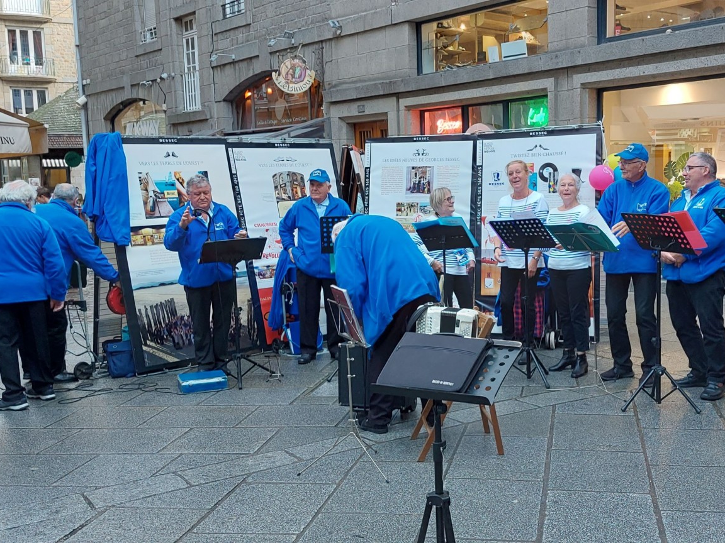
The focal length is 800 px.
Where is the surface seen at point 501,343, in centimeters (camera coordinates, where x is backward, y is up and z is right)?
(-363, -33, 64)

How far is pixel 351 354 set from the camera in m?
5.52

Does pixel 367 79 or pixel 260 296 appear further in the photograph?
pixel 367 79

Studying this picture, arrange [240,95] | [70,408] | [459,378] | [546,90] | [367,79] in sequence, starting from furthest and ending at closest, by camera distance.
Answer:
[240,95], [367,79], [546,90], [70,408], [459,378]

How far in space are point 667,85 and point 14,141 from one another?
8.28 metres

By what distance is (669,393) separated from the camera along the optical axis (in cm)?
583

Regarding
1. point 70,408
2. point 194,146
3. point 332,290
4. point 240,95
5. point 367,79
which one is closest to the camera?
point 332,290

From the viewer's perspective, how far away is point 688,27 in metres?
9.83

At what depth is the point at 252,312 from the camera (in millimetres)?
8569

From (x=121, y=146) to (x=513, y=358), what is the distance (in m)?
5.26

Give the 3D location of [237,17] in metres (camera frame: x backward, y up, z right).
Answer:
(-17.83, 5.57, -2.69)

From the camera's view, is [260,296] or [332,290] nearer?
[332,290]

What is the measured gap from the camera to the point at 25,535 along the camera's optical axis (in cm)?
423

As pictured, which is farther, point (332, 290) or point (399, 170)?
point (399, 170)

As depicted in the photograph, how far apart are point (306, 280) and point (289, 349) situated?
3.49 ft

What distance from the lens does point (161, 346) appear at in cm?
808

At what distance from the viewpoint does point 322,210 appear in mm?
7908

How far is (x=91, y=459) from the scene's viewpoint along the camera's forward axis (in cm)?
542

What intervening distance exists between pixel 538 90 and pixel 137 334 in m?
7.10

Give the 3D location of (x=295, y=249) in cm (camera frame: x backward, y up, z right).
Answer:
(-797, 21, -65)

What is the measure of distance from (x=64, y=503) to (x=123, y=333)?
11.8 ft

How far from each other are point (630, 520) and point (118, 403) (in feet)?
15.0

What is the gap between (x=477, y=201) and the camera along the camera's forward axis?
838cm
